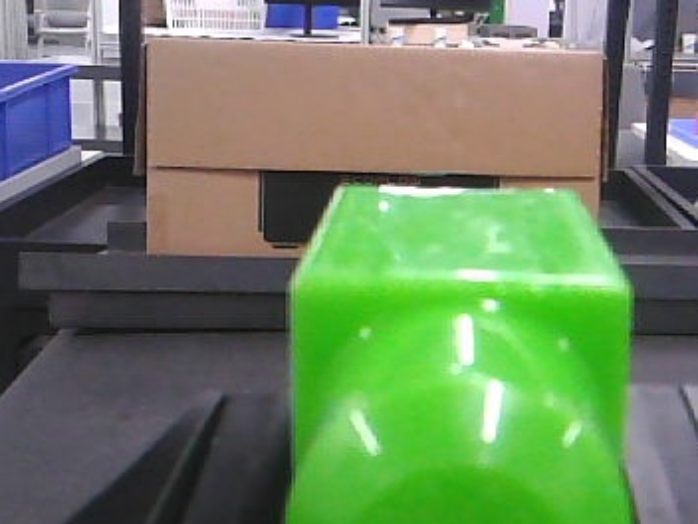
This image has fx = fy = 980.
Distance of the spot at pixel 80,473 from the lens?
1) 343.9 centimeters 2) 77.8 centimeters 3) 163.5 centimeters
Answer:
2) 77.8 centimeters
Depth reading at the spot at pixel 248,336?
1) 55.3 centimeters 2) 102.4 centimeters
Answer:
2) 102.4 centimeters
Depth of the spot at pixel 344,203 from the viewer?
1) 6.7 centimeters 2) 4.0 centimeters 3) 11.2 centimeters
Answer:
3) 11.2 centimeters
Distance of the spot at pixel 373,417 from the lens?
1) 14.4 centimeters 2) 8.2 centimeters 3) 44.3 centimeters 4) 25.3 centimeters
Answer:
2) 8.2 centimeters
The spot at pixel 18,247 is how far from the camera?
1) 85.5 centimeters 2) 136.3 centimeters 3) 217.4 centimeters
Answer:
2) 136.3 centimeters
